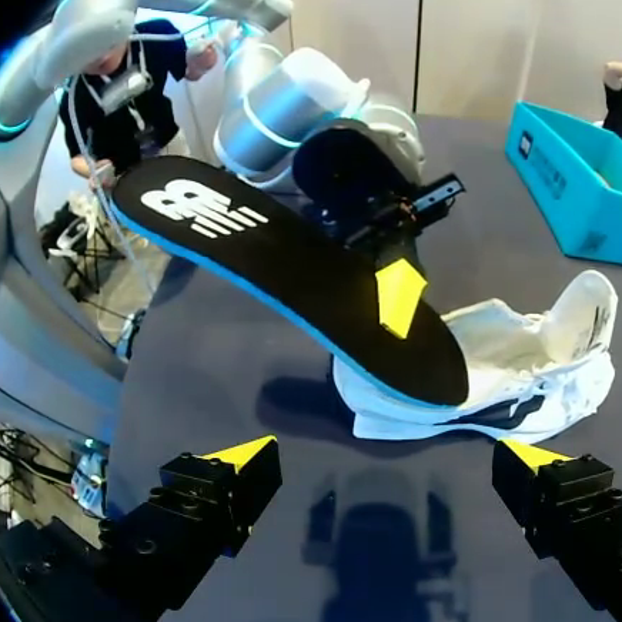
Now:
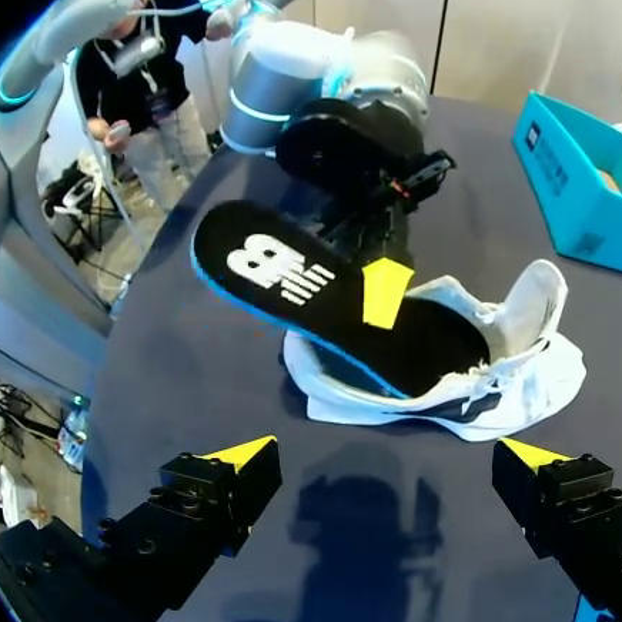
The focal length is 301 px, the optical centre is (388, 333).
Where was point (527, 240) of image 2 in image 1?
[534, 246]
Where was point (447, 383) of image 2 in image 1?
[503, 383]
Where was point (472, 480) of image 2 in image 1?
hidden
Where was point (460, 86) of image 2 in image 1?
[441, 102]
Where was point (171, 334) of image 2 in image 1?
[193, 367]
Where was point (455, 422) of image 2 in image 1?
[501, 429]
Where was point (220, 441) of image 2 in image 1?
hidden
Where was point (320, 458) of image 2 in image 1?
[368, 478]
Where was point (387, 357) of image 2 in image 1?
[443, 363]
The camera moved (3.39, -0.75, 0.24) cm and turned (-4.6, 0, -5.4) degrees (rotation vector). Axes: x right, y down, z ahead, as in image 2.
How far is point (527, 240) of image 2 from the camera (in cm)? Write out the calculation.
Same point in image 1: (534, 246)
Lens distortion: too large to triangulate
Depth ≈ 39.8 cm
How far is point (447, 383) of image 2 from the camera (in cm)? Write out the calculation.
Same point in image 1: (503, 383)
Lens distortion: too large to triangulate
Depth ≈ 20.1 cm
